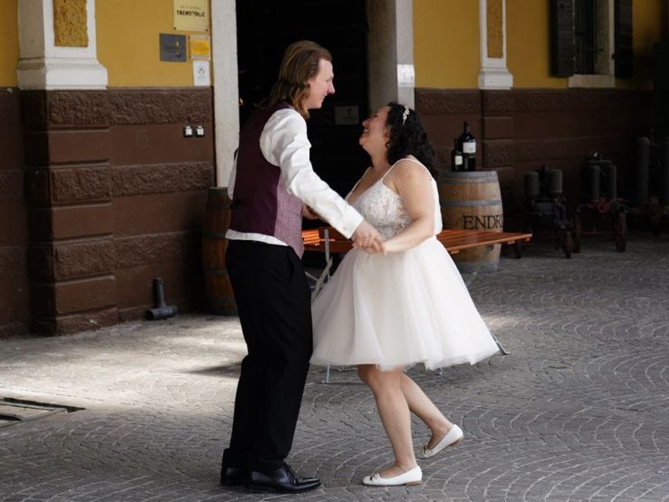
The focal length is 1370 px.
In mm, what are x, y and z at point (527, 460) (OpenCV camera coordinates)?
(791, 860, 5603)

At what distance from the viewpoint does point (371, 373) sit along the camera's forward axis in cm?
526

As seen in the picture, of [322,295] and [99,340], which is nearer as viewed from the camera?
[322,295]

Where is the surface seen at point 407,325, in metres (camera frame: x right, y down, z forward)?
(0.28, 0.29, 5.23)

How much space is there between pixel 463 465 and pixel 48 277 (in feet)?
14.1

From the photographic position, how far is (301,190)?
16.1 feet

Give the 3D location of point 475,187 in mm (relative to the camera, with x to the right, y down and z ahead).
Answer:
(1209, -542, 11664)

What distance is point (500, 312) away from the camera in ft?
32.0

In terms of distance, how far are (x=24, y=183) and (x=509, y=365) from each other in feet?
11.5

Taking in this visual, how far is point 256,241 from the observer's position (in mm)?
5094

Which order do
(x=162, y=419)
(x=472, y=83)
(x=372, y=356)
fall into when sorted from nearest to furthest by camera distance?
(x=372, y=356)
(x=162, y=419)
(x=472, y=83)

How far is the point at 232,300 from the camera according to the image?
32.2 feet

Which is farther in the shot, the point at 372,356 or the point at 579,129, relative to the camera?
the point at 579,129

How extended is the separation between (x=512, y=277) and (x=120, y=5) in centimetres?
414

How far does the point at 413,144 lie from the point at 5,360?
3802 millimetres

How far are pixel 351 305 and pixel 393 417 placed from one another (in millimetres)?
462

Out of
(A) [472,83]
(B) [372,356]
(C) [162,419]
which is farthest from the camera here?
(A) [472,83]

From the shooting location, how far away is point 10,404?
6945 millimetres

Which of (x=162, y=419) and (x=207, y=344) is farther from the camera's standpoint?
(x=207, y=344)

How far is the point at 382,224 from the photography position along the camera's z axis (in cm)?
544

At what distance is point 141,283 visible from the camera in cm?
979

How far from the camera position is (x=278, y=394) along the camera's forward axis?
5144 mm

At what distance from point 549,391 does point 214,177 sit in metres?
4.10
